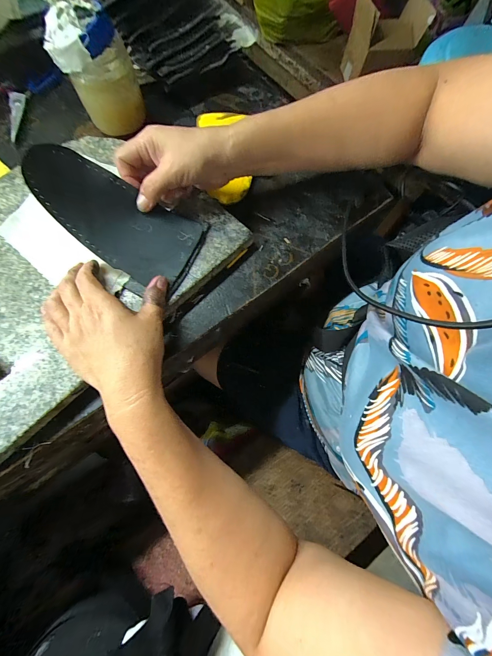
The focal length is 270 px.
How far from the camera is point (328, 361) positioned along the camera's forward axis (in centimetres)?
36.6

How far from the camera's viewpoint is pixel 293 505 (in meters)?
0.475

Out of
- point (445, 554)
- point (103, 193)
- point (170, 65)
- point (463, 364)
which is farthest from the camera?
point (170, 65)

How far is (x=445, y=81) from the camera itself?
241 millimetres

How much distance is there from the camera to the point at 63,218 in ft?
0.835

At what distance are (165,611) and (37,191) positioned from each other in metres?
0.490

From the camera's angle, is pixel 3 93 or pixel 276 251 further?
pixel 3 93

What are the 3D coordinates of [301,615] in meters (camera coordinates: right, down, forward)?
(0.036, 0.188, 0.174)

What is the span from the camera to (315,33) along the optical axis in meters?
0.817

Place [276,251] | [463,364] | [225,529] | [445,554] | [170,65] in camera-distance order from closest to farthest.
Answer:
1. [445,554]
2. [463,364]
3. [225,529]
4. [276,251]
5. [170,65]

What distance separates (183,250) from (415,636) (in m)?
0.322

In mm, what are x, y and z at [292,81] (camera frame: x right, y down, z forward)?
(151, -803, 869)

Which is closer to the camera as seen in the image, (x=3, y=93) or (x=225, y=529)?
(x=225, y=529)

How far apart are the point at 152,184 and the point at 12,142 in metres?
0.262

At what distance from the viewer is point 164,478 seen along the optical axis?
204 mm

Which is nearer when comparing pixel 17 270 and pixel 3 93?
pixel 17 270

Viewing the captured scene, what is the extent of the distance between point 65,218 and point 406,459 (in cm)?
34.1

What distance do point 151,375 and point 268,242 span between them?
0.207 metres

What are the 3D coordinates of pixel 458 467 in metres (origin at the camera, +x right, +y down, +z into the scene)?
(0.116, 0.076, 0.146)

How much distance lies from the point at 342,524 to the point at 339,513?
0.055 feet

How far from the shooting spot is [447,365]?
19.2 cm

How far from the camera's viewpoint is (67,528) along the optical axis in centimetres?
75.4

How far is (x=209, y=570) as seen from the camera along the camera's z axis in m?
0.199
